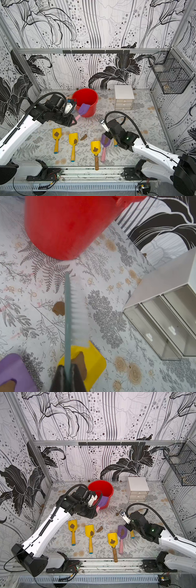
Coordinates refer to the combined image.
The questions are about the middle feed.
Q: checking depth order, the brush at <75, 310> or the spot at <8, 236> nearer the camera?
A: the brush at <75, 310>
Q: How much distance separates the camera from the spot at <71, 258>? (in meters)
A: 0.315 m
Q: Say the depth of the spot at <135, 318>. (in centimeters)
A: 35.8 cm
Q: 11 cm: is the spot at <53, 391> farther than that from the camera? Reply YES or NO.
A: NO
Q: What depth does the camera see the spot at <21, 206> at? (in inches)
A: 11.5 in
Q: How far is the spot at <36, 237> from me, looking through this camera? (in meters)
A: 0.254 m
